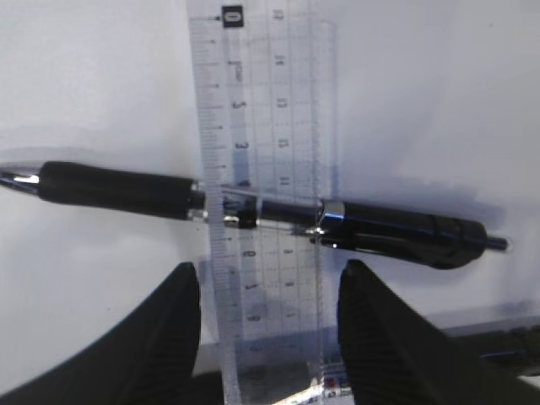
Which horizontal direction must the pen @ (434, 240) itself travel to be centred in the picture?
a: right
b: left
b
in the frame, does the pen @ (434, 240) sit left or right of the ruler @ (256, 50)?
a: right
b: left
a
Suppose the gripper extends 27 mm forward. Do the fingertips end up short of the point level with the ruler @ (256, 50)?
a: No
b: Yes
a
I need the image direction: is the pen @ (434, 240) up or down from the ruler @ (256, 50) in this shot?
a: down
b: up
a
